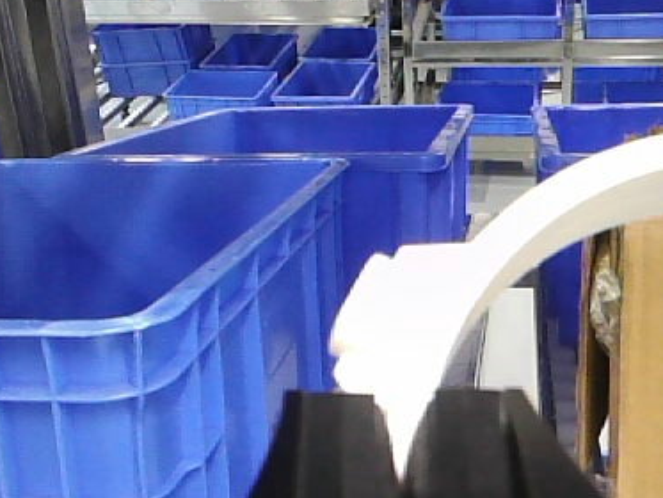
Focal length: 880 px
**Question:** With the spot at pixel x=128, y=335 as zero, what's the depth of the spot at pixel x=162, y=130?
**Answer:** roughly 645mm

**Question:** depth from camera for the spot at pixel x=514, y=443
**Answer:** roughly 99mm

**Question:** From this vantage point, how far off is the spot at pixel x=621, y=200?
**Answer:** roughly 147mm

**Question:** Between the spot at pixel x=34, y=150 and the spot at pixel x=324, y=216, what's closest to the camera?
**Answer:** the spot at pixel x=324, y=216

